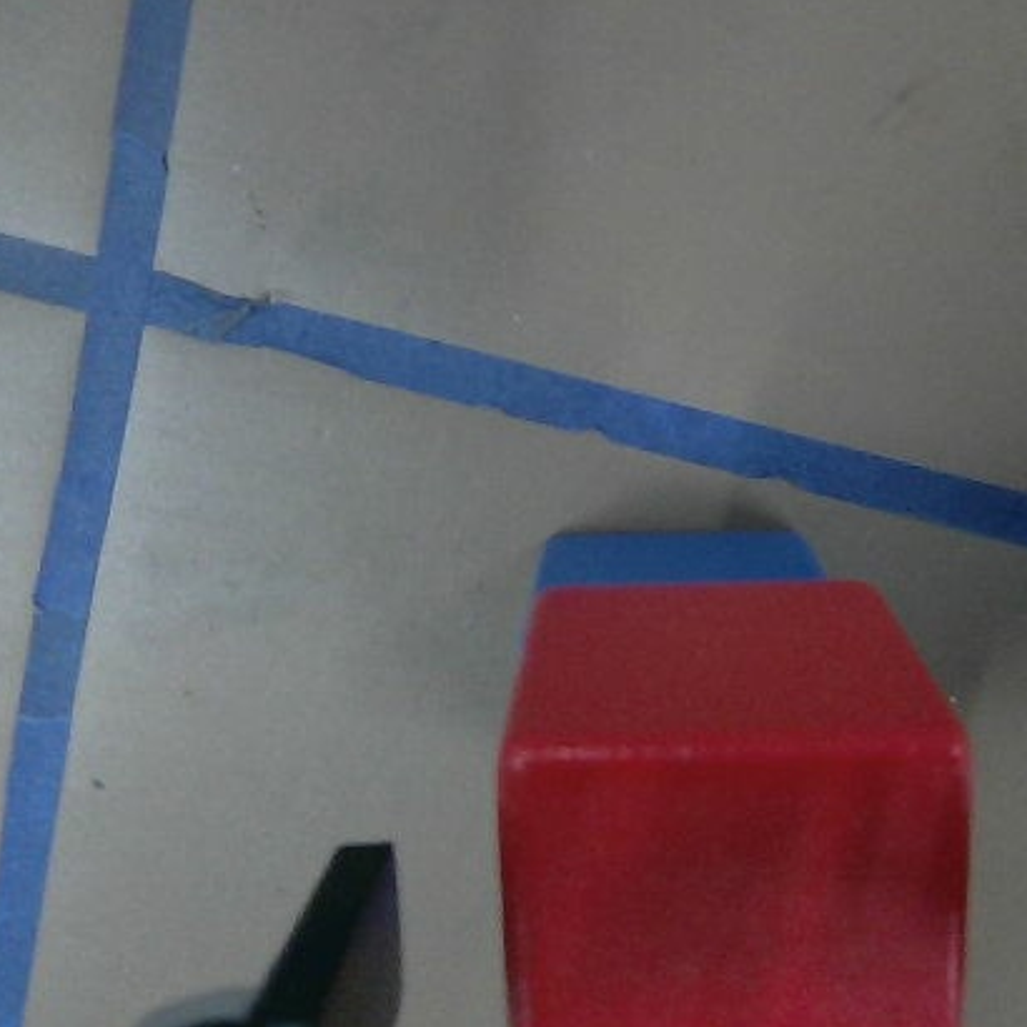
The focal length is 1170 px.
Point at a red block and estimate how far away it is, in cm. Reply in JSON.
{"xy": [735, 817], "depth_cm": 12.2}
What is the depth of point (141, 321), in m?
0.205
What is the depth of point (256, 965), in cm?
23.4
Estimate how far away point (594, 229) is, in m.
0.202
